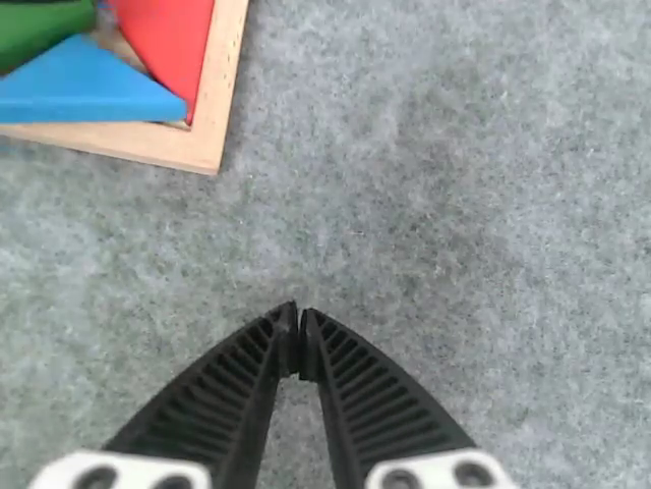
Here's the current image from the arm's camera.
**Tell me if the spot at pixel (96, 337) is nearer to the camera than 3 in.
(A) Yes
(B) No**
(B)

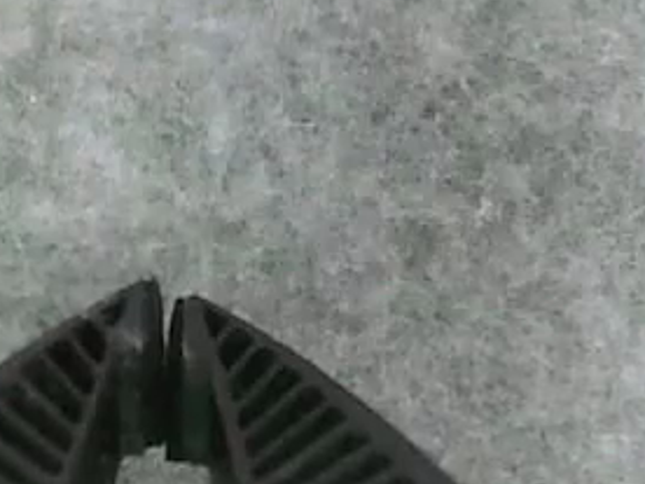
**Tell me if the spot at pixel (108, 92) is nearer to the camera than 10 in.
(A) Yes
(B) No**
(A)

